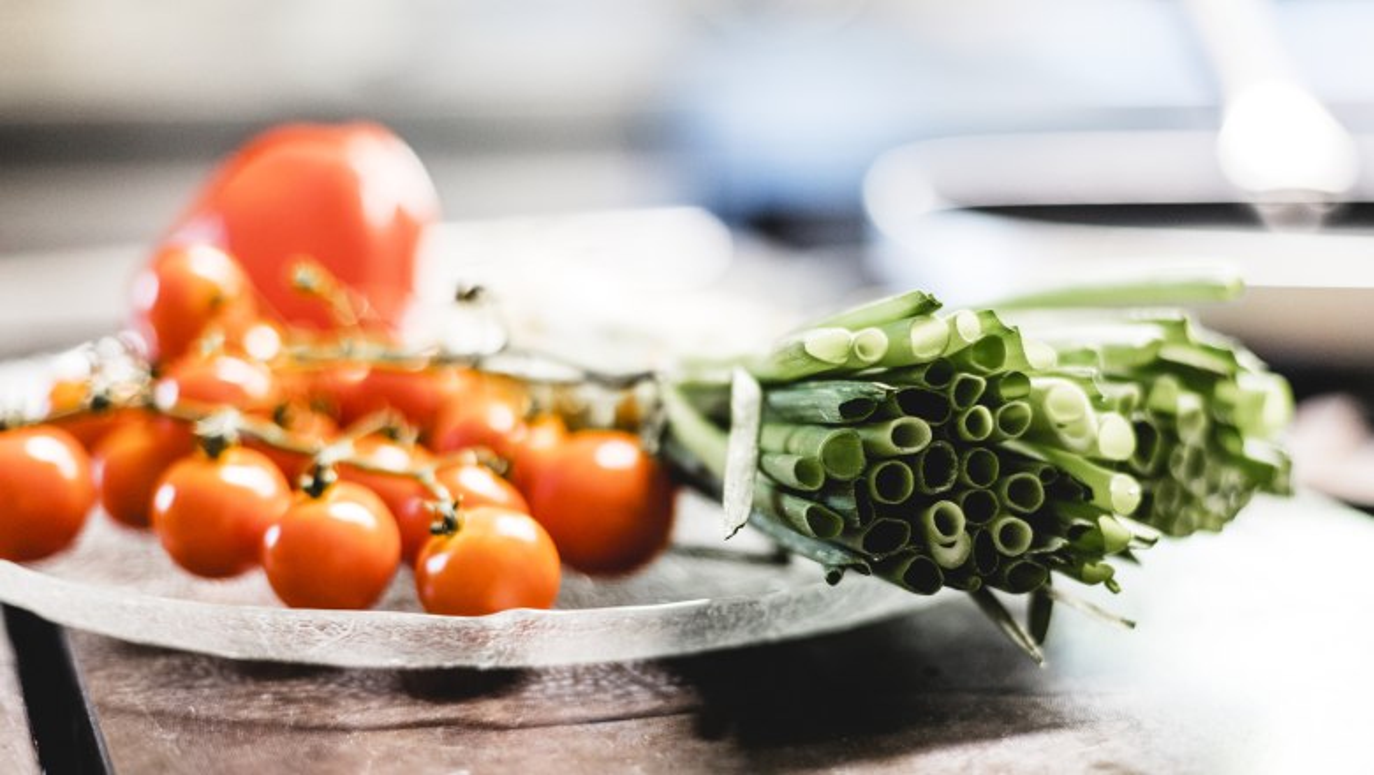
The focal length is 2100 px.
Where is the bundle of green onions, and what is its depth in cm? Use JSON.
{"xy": [987, 441], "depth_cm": 42.6}
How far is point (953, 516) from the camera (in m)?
0.416
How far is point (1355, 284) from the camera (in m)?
0.636
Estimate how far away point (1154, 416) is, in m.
0.465
